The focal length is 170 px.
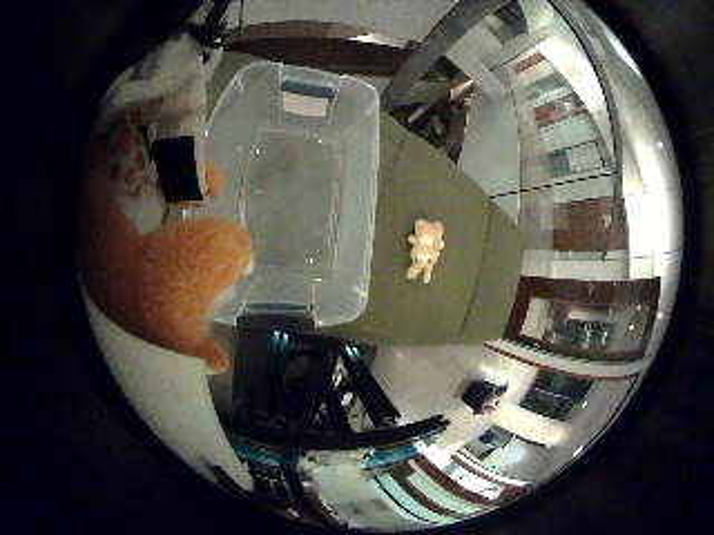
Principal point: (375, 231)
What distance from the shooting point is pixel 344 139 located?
42.3 cm

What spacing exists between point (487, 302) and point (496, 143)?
3.628m

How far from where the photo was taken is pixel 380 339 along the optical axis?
0.469 meters

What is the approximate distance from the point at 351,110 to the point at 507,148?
3.651m

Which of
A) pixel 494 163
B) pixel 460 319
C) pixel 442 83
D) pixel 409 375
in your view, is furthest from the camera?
pixel 442 83

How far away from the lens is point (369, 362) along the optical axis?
1.829ft

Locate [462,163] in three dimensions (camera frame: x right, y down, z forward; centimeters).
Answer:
(204.1, -154.5, 358.7)

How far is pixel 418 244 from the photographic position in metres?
0.473

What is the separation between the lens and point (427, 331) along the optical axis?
1.784 feet

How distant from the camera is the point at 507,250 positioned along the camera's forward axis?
2.663 feet

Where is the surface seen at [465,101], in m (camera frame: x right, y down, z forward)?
(3.042, -4.416, 4.473)

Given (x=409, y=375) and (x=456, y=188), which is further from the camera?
(x=409, y=375)

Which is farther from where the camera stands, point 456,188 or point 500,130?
point 500,130

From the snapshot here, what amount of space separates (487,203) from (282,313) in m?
0.899

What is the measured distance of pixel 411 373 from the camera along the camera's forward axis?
104.9cm

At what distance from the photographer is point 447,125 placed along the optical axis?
15.273 feet

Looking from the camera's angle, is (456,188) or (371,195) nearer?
(371,195)

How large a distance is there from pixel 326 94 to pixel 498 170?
10.985 ft

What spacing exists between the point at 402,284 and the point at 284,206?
404 millimetres

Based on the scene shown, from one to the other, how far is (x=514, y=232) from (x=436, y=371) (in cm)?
132.9

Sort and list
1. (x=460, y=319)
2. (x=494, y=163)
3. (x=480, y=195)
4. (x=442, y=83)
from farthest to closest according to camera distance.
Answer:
(x=442, y=83) > (x=494, y=163) > (x=480, y=195) > (x=460, y=319)

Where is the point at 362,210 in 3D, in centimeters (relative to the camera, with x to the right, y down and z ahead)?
(-2.6, -3.1, 29.2)

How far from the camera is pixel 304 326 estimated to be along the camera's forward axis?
21.9 centimetres
